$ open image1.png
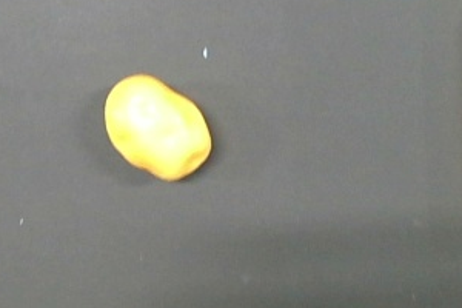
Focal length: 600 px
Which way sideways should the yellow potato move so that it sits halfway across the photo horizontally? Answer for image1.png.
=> Right
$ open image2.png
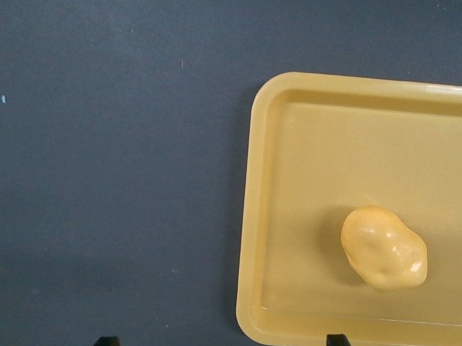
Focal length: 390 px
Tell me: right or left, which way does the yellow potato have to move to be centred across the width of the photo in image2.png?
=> Left
